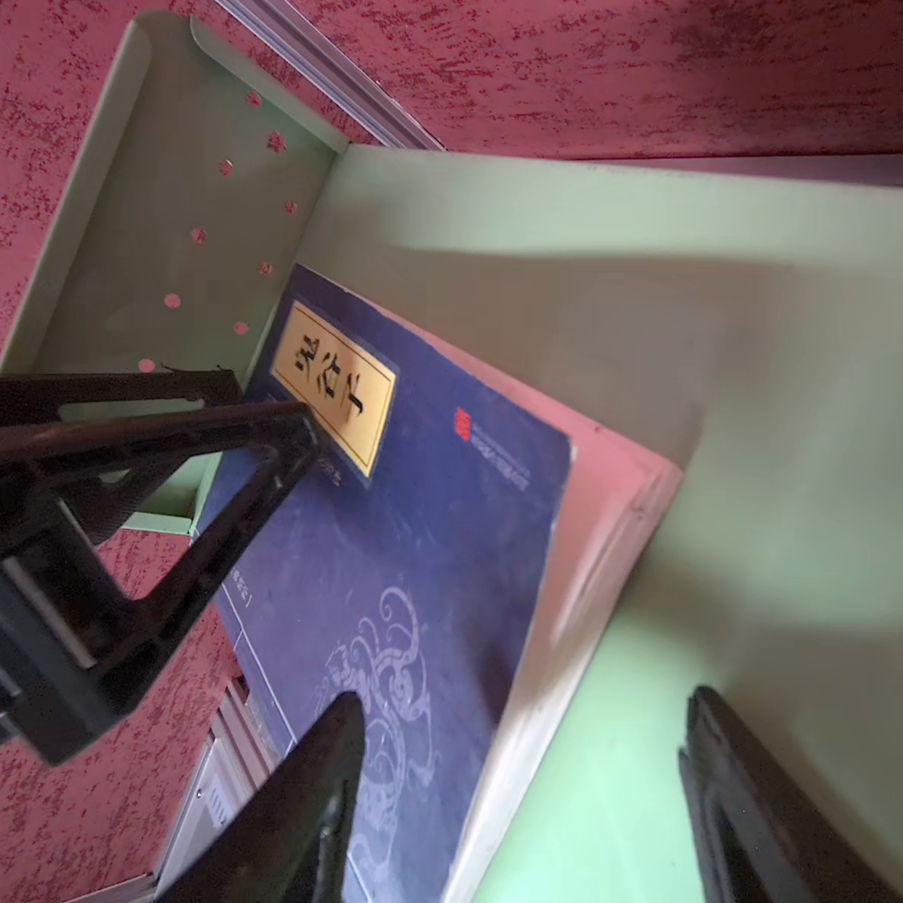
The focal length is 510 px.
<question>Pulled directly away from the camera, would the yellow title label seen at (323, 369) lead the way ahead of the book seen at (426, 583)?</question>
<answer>yes</answer>
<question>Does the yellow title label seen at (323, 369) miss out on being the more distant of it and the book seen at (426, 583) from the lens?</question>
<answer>no</answer>
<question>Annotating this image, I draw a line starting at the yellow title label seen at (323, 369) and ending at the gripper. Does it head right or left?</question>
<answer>right</answer>
